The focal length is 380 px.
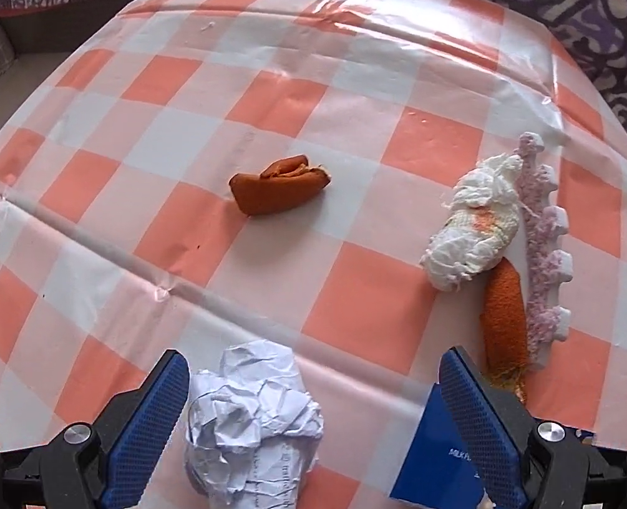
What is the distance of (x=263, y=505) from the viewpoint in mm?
119

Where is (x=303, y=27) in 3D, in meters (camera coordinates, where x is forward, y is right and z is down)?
(0.279, -0.008, -0.189)

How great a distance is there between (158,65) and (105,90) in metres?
0.054

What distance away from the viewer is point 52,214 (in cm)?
23.3

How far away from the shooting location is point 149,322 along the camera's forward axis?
195 millimetres

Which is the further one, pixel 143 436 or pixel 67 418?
pixel 67 418

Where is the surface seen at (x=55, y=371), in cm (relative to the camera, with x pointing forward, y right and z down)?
(18.5, -15.5, 7.0)

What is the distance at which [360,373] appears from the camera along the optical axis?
0.176m

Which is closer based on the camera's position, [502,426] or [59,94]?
[502,426]

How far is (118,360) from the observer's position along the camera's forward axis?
0.611 ft

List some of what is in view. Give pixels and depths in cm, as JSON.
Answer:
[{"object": "flat blue biscuit wrapper", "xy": [438, 473], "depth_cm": 13.7}, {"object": "wadded white tissue", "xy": [475, 229], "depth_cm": 17.3}, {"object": "pale pink notched foam strip", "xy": [544, 266], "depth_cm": 17.4}, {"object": "glossy plastic tablecloth", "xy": [173, 191], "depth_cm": 23.0}]

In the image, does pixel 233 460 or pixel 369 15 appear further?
pixel 369 15

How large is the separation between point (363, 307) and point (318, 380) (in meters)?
0.042

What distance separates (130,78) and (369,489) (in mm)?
349

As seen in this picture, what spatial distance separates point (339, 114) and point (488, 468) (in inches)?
8.88

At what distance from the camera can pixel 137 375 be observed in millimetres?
183

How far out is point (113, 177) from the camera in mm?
240

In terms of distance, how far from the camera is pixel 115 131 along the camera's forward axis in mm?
261
